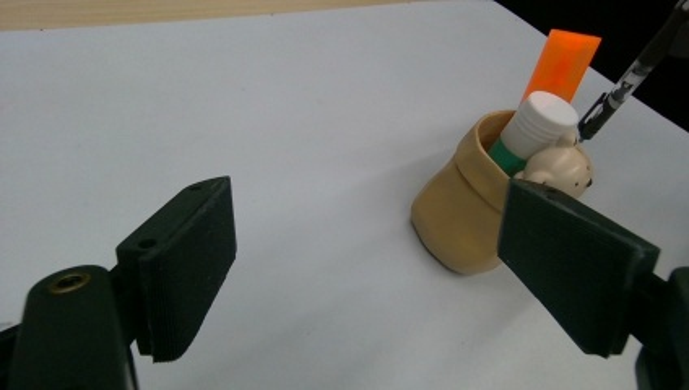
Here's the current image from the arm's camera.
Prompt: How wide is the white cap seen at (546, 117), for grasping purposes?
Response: 24 mm.

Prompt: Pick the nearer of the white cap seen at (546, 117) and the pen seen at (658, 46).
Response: The white cap.

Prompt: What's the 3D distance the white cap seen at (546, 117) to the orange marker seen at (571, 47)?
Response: 53 mm.

